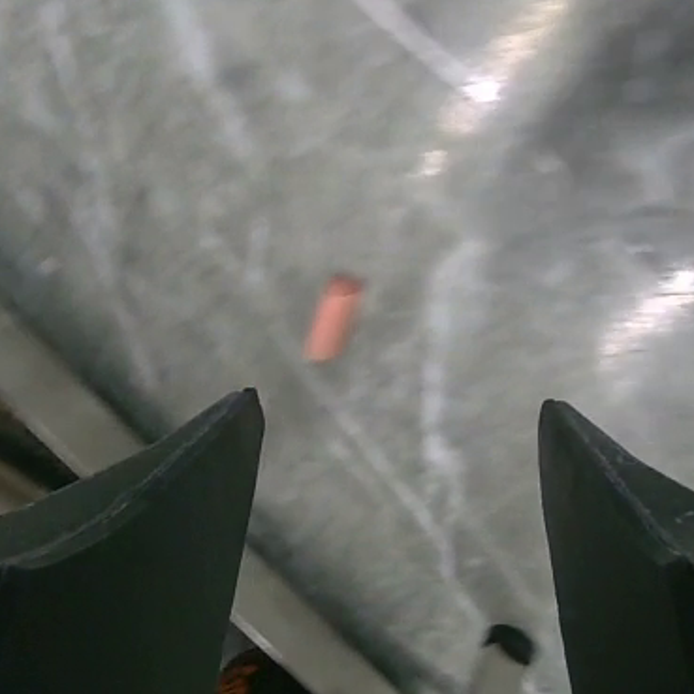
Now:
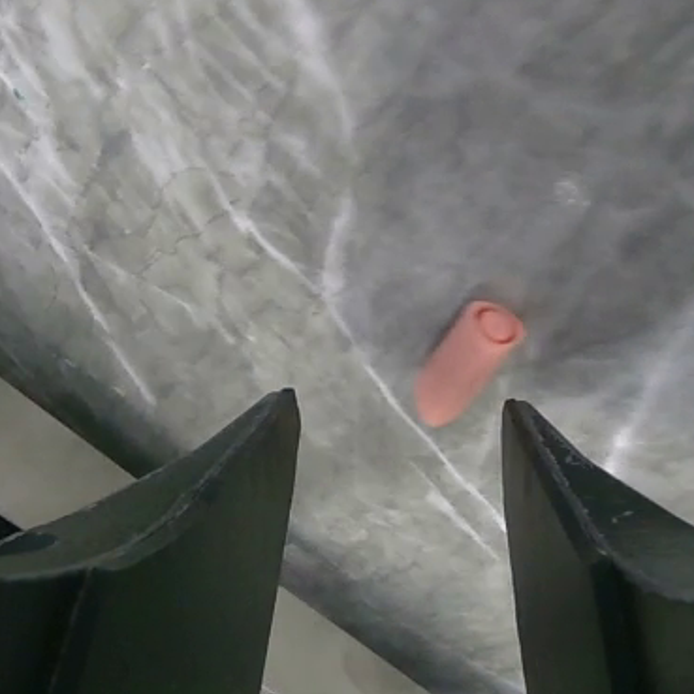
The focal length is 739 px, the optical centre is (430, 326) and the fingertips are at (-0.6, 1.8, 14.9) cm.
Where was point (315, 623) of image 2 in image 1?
[252, 573]
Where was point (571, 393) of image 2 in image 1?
[397, 339]
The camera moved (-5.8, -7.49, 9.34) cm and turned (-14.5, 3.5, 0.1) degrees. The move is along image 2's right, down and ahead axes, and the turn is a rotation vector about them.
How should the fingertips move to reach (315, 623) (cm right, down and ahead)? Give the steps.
Match in image 1: (252, 573)
Lens distortion: small
With the camera's turn undone = (252, 573) rotated by (14.5, -3.5, -0.1) degrees = (214, 380)
Shift in y = 380 − 623 = -243 px
Pixels from centre = 380 − 326 = 54 px
Depth = (focal length × move down − pixels from centre × move ahead) ÷ shift = (739 × (-7.49) − 54 × 9.34) ÷ (-243) = (-5535.11 − 504.36) ÷ (-243) = -6039.47 ÷ (-243) = 24.9 cm
Right of the camera = (x − centre x) × depth ÷ focal length = (315 − 430) × 24.9 ÷ 739 = -3.9 cm
Down from the camera = (y − centre y) × depth ÷ focal length = (623 − 326) × 24.9 ÷ 739 = 10.0 cm
From the fingertips = (right, down, depth) − fingertips = (-3.9, 10.0, 24.9) − (-0.6, 1.8, 14.9) = (-3.3, 8.2, 10.0) cm
Would the fingertips close on that exact spot? no
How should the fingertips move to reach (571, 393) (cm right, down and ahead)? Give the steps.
Match in image 1: (397, 339)
Lens distortion: small
With the camera's turn undone = (397, 339) rotated by (14.5, -3.5, -0.1) degrees = (350, 148)
Shift in y = 148 − 393 = -245 px
Pixels from centre = 148 − 326 = -178 px
Depth = (focal length × move down − pixels from centre × move ahead) ÷ shift = (739 × (-7.49) − (-178) × 9.34) ÷ (-245) = (-5535.11 − (-1662.52)) ÷ (-245) = -3872.59 ÷ (-245) = 15.8 cm
Right of the camera = (x − centre x) × depth ÷ focal length = (571 − 430) × 15.8 ÷ 739 = 3.0 cm
Down from the camera = (y − centre y) × depth ÷ focal length = (393 − 326) × 15.8 ÷ 739 = 1.4 cm
From the fingertips = (right, down, depth) − fingertips = (3.0, 1.4, 15.8) − (-0.6, 1.8, 14.9) = (3.6, -0.4, 0.9) cm
Would the fingertips close on that exact spot? maybe
